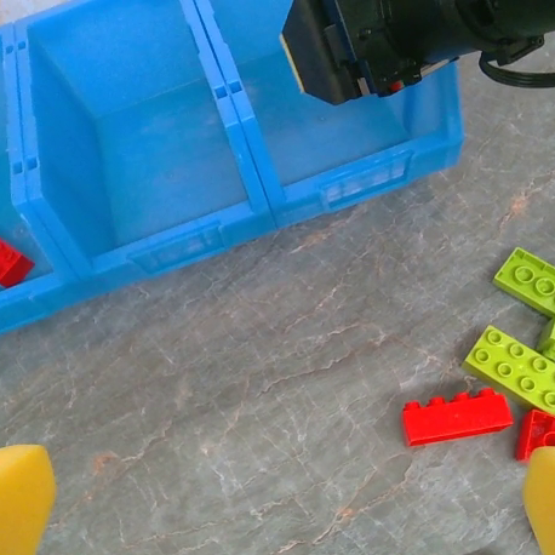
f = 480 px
Suppose the image is cut down the middle and the two halves trade places. Would the red lego near (441, 421) then sit in the right-hand half?
Answer: No
Which side edge of the image is the red lego near (441, 421) close to, right or left?
Answer: Right
If the gripper's shell got scuffed by the lime brick near (498, 360), which side, right or left in the camera's view, would the scuff most likely be on?
Answer: Right
